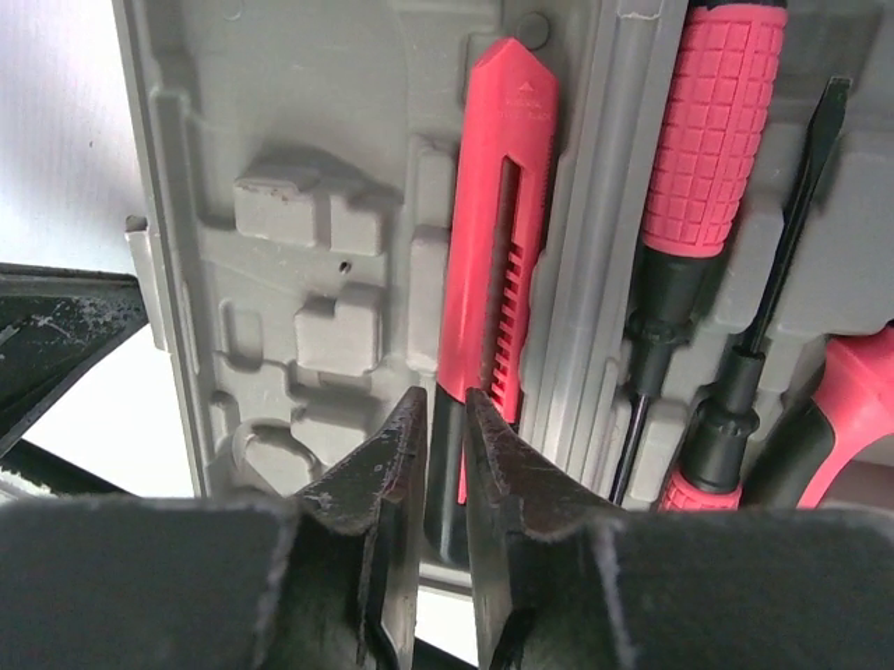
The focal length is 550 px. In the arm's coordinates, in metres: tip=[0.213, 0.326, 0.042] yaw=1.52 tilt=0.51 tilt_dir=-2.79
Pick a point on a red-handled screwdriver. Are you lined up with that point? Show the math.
Red-handled screwdriver: pixel (731, 45)
Going straight down, the gripper lands at: (450, 382)
Gap right in the image ≈ 0.059 m
Gap up in the image ≈ 0.086 m
Image right, in the arm's axes = (cos(yaw), sin(yaw)) = (cos(1.52), sin(1.52)) = (0.051, 0.999)
Image up, in the arm's axes = (-sin(yaw), cos(yaw)) = (-0.999, 0.051)
Move = gap right · image right + gap up · image up = 0.059 · (0.051, 0.999) + 0.086 · (-0.999, 0.051) = (-0.083, 0.063) m
New position = tip + move = (0.213, 0.326) + (-0.083, 0.063) = (0.130, 0.389) m
Distance to move = √((-0.083)² + 0.063²) = 0.104 m
Lined up (within 0.02 m)? 0.104 ≥ 0.02, so no
